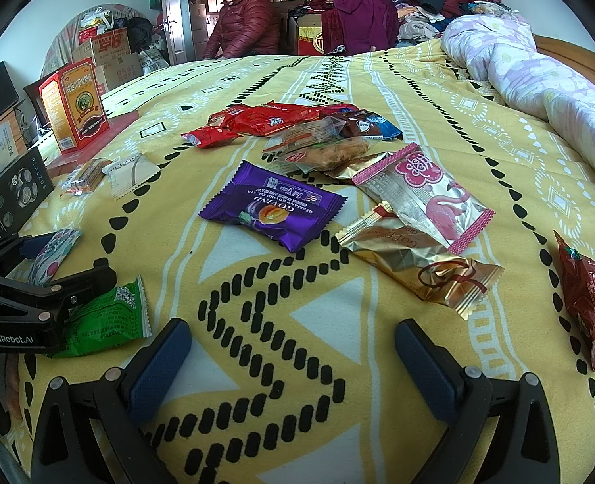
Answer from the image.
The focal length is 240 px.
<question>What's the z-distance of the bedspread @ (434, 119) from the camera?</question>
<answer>Roughly 0.280 meters.</answer>
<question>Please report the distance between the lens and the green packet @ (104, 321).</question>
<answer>Depth: 0.087 meters.</answer>
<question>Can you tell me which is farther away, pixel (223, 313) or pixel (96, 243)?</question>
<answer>Pixel (96, 243) lies farther out.</answer>
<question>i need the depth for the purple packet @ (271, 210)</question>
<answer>It's roughly 0.134 meters from the lens.</answer>
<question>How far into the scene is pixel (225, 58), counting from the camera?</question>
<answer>1.079 meters or so.</answer>
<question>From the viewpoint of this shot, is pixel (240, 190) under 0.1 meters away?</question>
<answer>No.</answer>
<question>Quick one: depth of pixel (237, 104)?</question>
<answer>Approximately 0.318 meters.</answer>
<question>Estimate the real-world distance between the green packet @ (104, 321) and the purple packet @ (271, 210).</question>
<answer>About 0.109 meters apart.</answer>
